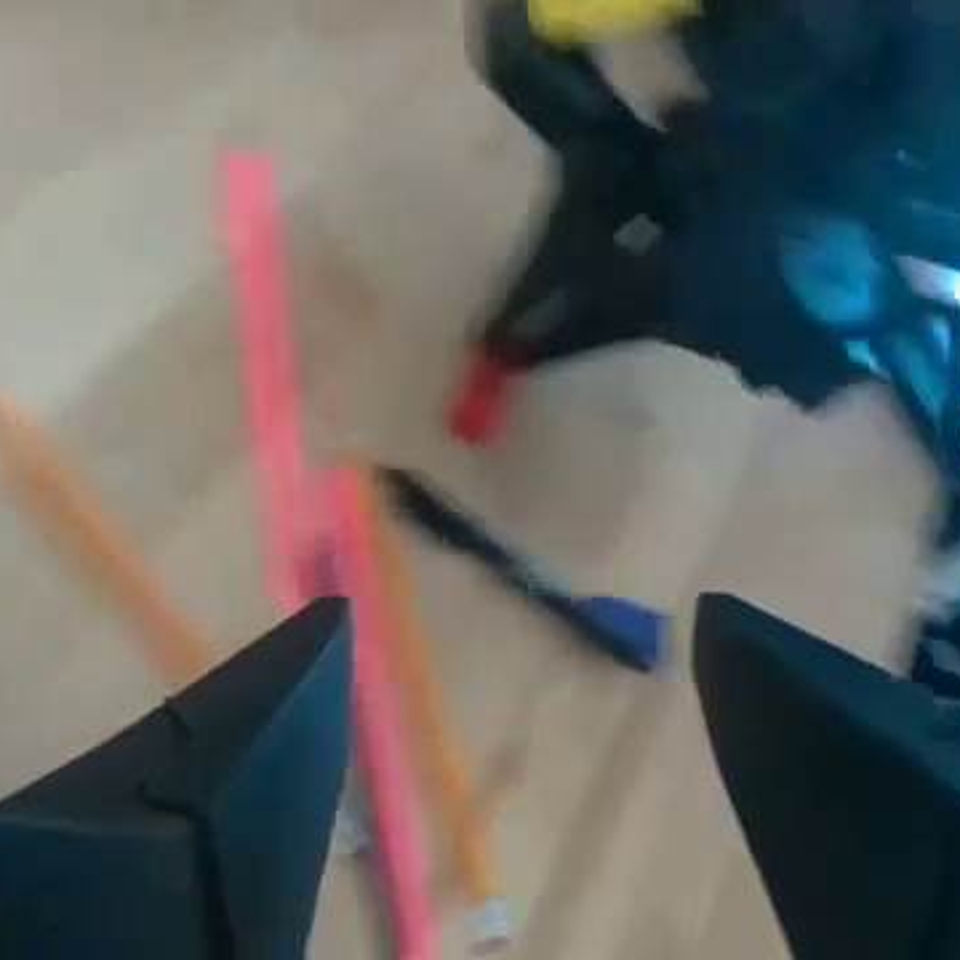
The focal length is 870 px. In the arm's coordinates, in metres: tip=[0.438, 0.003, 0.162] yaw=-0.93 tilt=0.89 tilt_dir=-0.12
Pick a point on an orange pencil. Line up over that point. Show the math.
Orange pencil: pixel (1, 430)
Going straight down, the gripper lands at: (98, 676)
Gap right in the picture ≈ -0.031 m
Gap up in the picture ≈ 0.062 m
Picture right, in the arm's axes = (cos(yaw), sin(yaw)) = (cos(-0.93), sin(-0.93)) = (0.598, -0.802)
Picture up, in the arm's axes = (-sin(yaw), cos(yaw)) = (0.802, 0.598)
Move = gap right * picture right + gap up * picture up = -0.031 * (0.598, -0.802) + 0.062 * (0.802, 0.598) = (0.031, 0.062) m
Target = tip + move = (0.438, 0.003) + (0.031, 0.062) = (0.469, 0.065) m
Distance to move = sqrt(0.031^2 + 0.062^2) = 0.069 m
Already lined up (within 0.02 m)? 0.069 >= 0.02, so no
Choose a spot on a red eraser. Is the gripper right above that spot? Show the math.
Red eraser: pixel (486, 388)
Going straight down, the gripper lands at: (98, 676)
Gap right in the picture ≈ 0.135 m
Gap up in the picture ≈ 0.113 m
Picture right, in the arm's axes = (cos(yaw), sin(yaw)) = (cos(-0.93), sin(-0.93)) = (0.598, -0.802)
Picture up, in the arm's axes = (-sin(yaw), cos(yaw)) = (0.802, 0.598)
Move = gap right * picture right + gap up * picture up = 0.135 * (0.598, -0.802) + 0.113 * (0.802, 0.598) = (0.171, -0.041) m
Target = tip + move = (0.438, 0.003) + (0.171, -0.041) = (0.609, -0.038) m
Distance to move = sqrt(0.171^2 + (-0.041)^2) = 0.176 m
Lined up (within 0.02 m)? 0.176 >= 0.02, so no
